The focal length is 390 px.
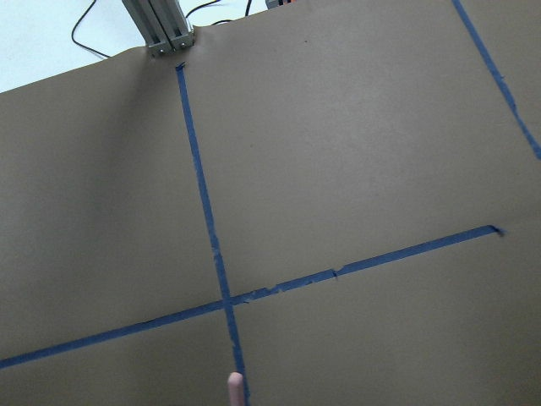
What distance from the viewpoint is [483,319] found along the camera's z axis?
0.417m

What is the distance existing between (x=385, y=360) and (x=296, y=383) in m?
0.098

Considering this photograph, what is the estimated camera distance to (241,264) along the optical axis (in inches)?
18.33

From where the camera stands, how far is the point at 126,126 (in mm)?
544

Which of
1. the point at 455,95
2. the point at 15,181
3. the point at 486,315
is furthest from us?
the point at 15,181

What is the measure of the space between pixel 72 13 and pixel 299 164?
0.574 metres

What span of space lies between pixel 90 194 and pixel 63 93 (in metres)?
0.174

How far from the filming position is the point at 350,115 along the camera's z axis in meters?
0.511

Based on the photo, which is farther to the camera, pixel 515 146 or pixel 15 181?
pixel 15 181

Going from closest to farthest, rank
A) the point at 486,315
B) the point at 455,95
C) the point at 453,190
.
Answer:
the point at 486,315 → the point at 453,190 → the point at 455,95

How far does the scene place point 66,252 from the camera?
1.623 ft

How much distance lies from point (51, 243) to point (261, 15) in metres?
0.431

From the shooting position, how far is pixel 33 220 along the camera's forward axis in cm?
51.4

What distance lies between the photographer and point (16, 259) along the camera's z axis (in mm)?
499

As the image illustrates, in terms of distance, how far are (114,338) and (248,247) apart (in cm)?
18.8

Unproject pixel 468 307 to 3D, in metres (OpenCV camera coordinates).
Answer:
(0.214, 0.115, 0.423)

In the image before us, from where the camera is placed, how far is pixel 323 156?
0.497 metres

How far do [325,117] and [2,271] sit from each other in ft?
1.510

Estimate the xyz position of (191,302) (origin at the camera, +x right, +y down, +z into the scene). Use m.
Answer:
(-0.094, 0.118, 0.457)

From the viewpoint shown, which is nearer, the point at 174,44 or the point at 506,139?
the point at 506,139

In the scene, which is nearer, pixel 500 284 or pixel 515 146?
pixel 500 284

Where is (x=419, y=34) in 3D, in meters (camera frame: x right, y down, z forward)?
(0.204, -0.231, 0.539)

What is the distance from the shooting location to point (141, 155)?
527mm
